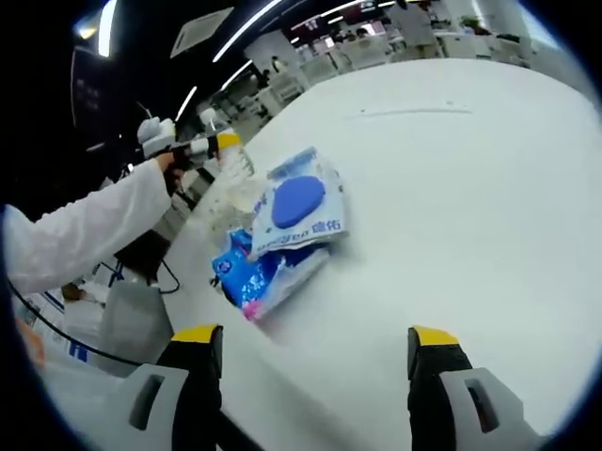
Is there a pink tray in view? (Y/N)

N

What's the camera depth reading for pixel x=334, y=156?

321 millimeters

